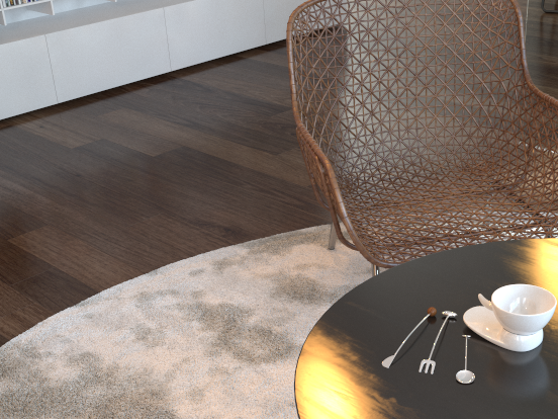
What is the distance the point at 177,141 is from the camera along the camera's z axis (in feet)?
11.9

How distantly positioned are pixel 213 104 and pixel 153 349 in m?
2.02

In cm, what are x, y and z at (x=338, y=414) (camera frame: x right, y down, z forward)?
(8, 27, 115)

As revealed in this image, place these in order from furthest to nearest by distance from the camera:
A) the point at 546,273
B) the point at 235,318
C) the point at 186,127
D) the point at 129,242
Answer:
1. the point at 186,127
2. the point at 129,242
3. the point at 235,318
4. the point at 546,273

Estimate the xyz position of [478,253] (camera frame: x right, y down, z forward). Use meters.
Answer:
(0.35, 0.08, 1.55)

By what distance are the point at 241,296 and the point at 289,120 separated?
1.49 m

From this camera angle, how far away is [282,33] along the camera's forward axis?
497 centimetres

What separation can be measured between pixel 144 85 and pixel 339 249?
81.3 inches

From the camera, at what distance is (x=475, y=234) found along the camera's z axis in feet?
7.38

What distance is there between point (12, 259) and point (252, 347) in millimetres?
938

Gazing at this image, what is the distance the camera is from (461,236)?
2239mm

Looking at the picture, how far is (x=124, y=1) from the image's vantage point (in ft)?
15.0

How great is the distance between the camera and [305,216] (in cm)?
289

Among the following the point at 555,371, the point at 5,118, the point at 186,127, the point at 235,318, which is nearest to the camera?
the point at 555,371

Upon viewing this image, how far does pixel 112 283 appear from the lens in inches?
100

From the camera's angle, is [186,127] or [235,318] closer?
[235,318]

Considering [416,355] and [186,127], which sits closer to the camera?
[416,355]

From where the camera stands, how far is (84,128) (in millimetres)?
3846

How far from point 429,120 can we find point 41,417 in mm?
2211

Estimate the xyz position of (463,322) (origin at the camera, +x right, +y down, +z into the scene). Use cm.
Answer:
(28, 17, 135)

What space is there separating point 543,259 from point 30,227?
1.90 meters

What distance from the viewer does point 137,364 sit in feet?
7.01
